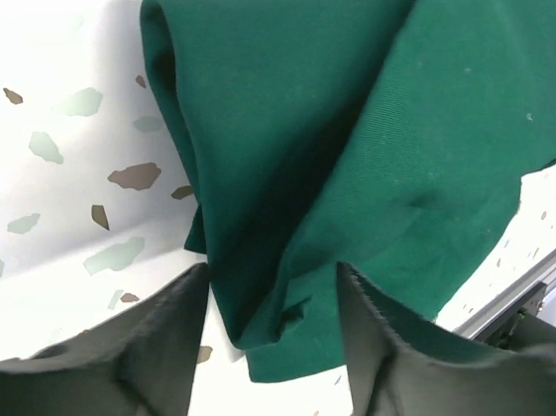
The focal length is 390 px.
How far into the scene is the cloth near (388, 141), counting from the camera? ~13.8 centimetres.
Given the surface at (287, 392) and the surface at (256, 290), return the one farther from the camera. The surface at (287, 392).
Which of these two is further from the camera: the surface at (66, 304), the surface at (532, 110)? The surface at (532, 110).
What distance separates the surface at (27, 120) from the camera? ~13.6 centimetres.
Give me the range from the camera to the surface at (485, 41). ~17.1 centimetres.
Give me the range from the camera to the surface at (208, 212). ~13.7 centimetres.
